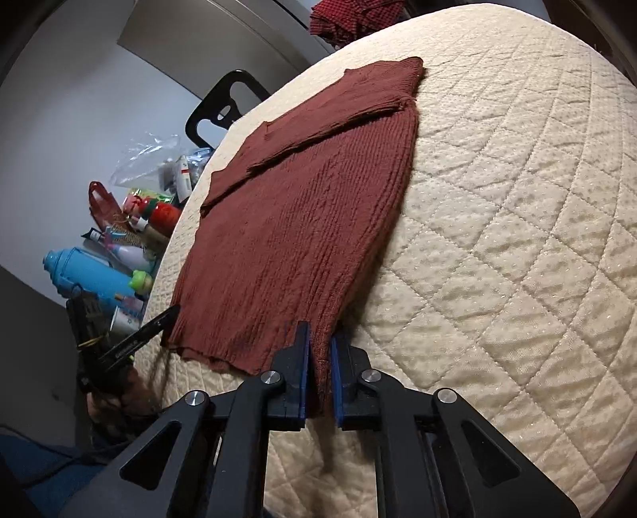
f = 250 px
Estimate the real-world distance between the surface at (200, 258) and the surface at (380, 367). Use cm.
25.5
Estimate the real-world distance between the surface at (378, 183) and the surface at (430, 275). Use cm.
6.6
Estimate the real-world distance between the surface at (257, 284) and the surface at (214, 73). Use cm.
131.6
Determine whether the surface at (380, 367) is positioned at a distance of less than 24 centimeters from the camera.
Yes.
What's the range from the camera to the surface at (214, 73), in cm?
88.0
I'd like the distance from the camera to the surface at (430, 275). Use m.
0.104
